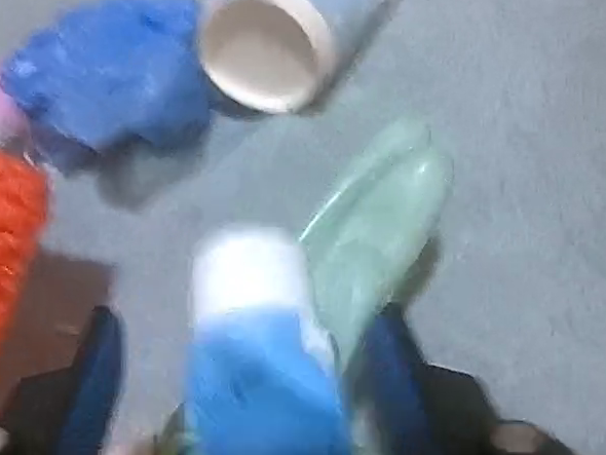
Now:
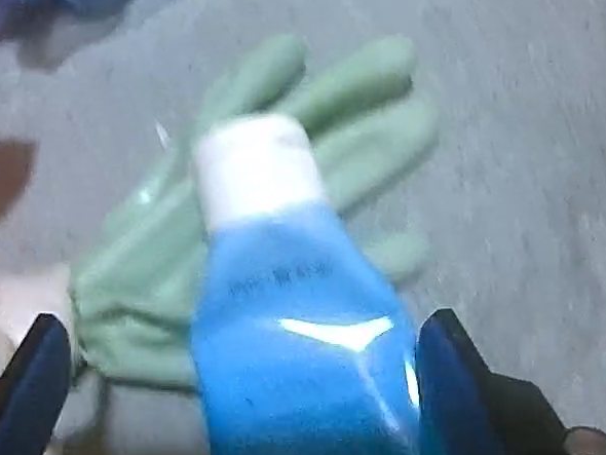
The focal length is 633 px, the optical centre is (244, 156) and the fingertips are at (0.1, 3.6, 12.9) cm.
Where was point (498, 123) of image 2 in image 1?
[587, 264]
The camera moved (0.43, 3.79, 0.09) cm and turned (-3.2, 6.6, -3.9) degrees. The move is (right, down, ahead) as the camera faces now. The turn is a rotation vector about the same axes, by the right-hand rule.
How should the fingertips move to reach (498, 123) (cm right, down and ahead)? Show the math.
Same point in image 1: (587, 264)
Lens distortion: too large to triangulate
Estimated depth ≈ 17.0 cm
Right of the camera ≈ 7.3 cm
Down from the camera ≈ -0.9 cm
From the fingertips = (right, down, depth) - fingertips = (7.3, -0.9, 17.0) - (0.1, 3.6, 12.9) = (7.2, -4.5, 4.1) cm
Between the fingers? no
